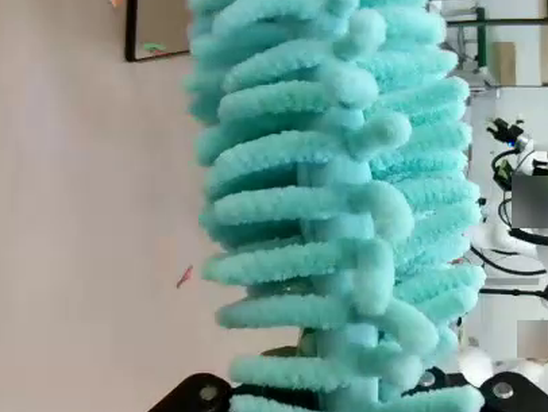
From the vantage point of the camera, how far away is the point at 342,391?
3.57 inches

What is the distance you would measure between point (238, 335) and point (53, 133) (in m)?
0.342

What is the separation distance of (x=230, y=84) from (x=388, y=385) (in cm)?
7.0

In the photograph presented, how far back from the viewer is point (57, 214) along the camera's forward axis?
1.184 feet

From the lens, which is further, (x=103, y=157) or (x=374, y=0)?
(x=103, y=157)

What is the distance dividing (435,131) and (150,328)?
0.411m

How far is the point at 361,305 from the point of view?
0.291 ft

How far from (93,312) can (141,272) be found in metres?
0.066

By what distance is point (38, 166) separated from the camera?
0.344 metres

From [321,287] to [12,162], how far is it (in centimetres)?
30.7

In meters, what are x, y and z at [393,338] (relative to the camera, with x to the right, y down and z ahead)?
(0.022, 0.026, 0.089)

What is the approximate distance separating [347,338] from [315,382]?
1.1cm

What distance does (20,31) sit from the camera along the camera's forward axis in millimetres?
317

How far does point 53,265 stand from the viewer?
35.7cm

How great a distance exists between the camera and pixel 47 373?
34.7 centimetres

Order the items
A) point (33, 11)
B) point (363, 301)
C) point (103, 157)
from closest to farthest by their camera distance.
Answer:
point (363, 301) → point (33, 11) → point (103, 157)

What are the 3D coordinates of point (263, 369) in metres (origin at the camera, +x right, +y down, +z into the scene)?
(-0.003, 0.033, 0.096)

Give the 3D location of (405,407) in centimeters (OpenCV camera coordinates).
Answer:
(2.5, 3.9, 8.7)

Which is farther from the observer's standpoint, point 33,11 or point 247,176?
point 33,11

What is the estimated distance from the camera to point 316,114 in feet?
0.315

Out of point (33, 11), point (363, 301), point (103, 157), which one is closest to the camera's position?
point (363, 301)

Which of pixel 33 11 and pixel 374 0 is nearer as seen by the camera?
pixel 374 0

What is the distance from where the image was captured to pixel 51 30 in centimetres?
34.1
